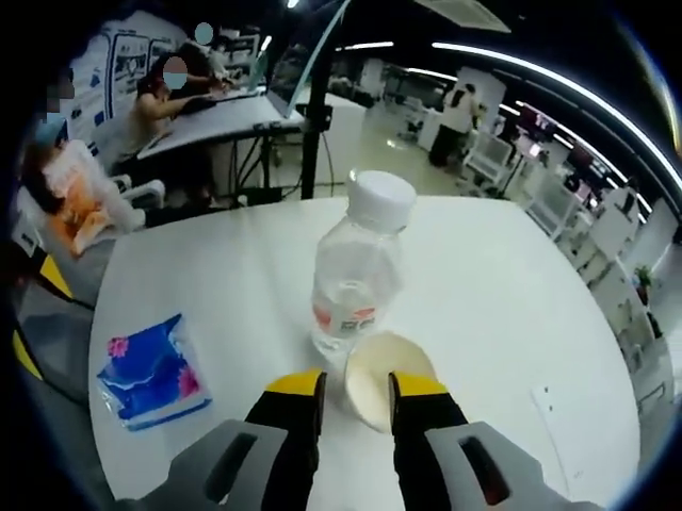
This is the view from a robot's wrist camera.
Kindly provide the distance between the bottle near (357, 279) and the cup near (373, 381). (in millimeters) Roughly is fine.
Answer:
about 69 mm
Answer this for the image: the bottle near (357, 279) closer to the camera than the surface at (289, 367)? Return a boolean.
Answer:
true
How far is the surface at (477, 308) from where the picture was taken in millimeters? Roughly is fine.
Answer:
about 302 mm
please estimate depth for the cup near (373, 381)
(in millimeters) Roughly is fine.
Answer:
about 134 mm
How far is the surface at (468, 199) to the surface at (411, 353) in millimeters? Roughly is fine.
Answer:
about 568 mm
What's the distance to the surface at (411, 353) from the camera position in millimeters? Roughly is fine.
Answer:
about 150 mm
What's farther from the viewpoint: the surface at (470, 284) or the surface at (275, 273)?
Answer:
the surface at (470, 284)
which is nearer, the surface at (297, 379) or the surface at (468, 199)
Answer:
the surface at (297, 379)
